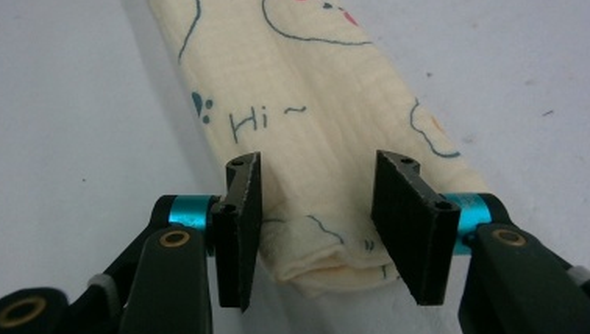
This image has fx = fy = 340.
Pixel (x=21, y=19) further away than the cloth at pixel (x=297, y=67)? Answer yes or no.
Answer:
yes
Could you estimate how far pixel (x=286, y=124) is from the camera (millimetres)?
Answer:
109
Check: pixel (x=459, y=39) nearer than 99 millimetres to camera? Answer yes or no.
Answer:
no
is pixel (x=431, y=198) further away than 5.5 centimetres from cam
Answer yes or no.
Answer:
yes
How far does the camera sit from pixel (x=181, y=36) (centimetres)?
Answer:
13.2
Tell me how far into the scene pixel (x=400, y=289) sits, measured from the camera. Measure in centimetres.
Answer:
9.7
